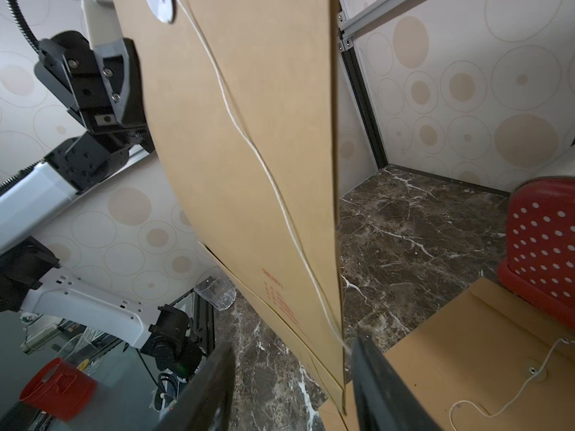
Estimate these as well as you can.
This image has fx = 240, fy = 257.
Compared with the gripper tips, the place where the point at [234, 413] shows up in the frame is lower.
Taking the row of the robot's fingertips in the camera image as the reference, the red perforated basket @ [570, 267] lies above it.
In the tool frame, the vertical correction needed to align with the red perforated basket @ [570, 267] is 8.2 centimeters down.
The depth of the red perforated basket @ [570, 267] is 26.9 centimeters.
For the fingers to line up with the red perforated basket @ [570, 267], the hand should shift 30.7 centimeters to the right.
